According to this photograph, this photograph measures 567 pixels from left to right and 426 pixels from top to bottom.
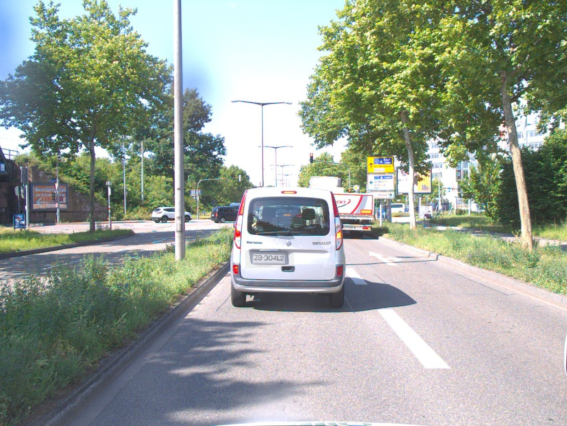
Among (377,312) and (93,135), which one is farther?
(93,135)

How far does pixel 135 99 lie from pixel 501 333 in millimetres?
26645

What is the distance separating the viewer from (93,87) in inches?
1117

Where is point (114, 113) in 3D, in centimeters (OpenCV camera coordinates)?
(-1052, -591, 3580)

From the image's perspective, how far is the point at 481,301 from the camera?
9.77 meters

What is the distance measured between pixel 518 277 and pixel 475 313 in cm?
374

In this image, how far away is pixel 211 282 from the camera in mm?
11138

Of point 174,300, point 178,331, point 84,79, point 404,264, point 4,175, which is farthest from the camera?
point 4,175

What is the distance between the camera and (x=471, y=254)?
14.4 m

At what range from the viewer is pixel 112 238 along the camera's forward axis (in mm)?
30887

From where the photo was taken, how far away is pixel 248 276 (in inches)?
318

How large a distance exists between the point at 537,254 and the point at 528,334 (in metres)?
8.58

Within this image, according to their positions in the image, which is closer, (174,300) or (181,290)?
(174,300)

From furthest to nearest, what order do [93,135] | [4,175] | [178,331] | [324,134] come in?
[4,175] > [324,134] > [93,135] > [178,331]

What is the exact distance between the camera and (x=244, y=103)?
50.0 meters

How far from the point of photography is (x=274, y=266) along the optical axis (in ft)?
26.4

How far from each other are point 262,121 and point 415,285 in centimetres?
3990

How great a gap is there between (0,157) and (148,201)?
2029cm

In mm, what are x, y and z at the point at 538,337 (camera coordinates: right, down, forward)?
(3122, 1451, 6937)

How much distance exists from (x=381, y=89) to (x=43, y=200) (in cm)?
4781

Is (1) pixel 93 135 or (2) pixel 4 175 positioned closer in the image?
(1) pixel 93 135

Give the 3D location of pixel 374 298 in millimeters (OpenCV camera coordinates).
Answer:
(1587, 1413, 9935)

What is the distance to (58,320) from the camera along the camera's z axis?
4.74 m
